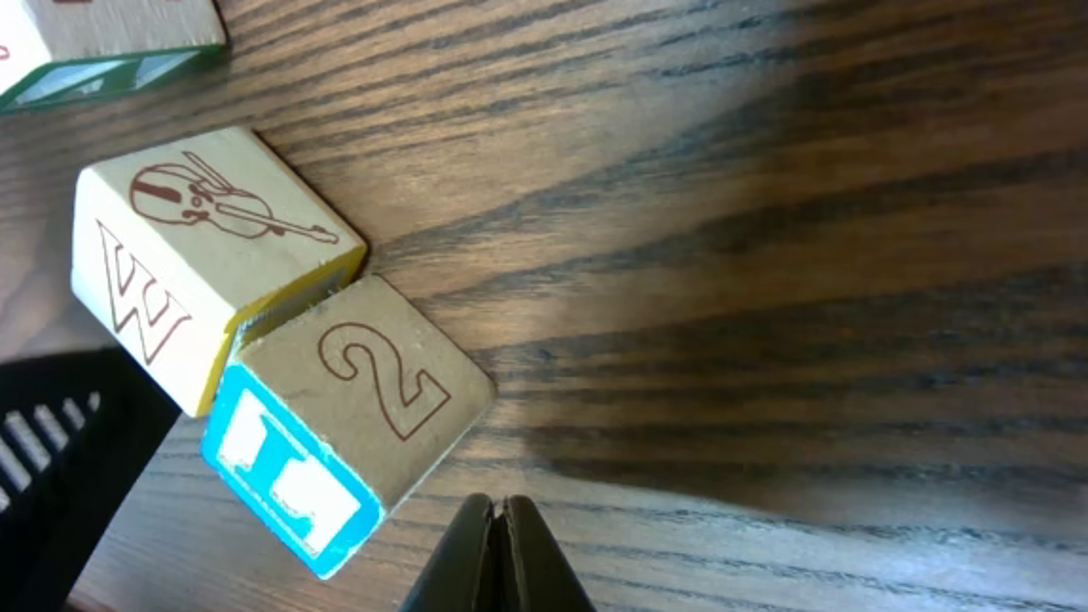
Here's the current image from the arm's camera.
Question: More than 8 cm wide: is that true of the violin block near [211, 247]?
Answer: no

Question: If I drew a straight line from the blue block near [300, 487] to the violin block near [211, 247], how long would it be? I need it in cm.
Answer: 3.7 cm

